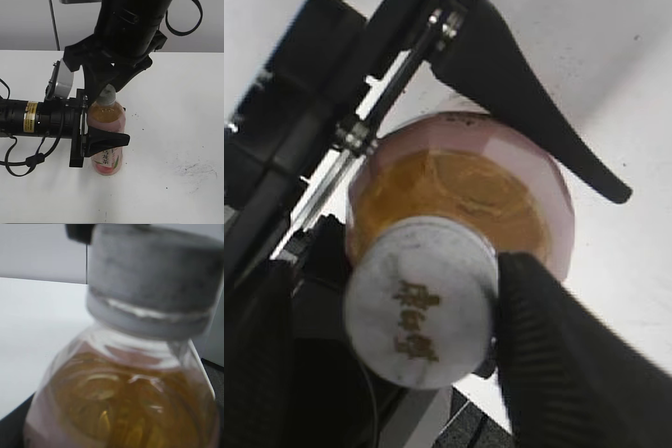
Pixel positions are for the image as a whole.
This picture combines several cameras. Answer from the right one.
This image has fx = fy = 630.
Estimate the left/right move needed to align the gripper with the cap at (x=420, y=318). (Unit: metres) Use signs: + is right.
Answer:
+0.005
